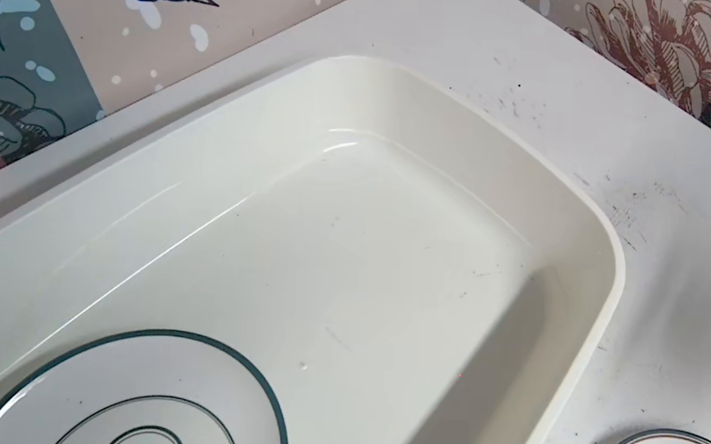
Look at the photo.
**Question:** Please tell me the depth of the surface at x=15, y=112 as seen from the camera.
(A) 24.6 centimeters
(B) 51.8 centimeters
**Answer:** (B)

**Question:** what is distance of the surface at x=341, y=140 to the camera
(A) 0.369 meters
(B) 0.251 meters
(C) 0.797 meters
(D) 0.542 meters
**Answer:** (D)

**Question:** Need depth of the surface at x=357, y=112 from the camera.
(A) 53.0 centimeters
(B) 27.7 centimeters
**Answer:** (A)

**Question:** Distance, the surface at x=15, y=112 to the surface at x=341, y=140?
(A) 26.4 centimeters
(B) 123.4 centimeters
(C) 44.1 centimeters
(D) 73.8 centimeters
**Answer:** (A)

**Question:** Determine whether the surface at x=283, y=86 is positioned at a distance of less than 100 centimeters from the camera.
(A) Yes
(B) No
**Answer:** (A)

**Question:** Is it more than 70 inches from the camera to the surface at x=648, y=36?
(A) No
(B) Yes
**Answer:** (A)

